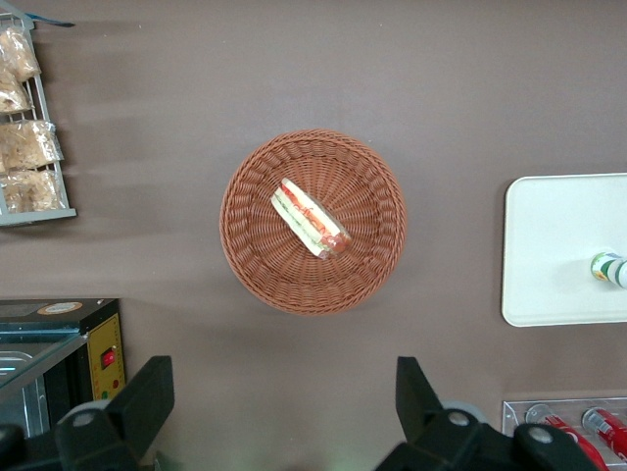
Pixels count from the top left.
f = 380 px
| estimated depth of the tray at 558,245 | 63.3 cm |
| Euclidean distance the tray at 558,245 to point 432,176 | 24.6 cm |
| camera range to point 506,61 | 58.7 cm |
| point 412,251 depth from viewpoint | 63.4 cm |
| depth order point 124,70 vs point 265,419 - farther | point 265,419 |
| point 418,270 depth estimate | 63.9 cm |
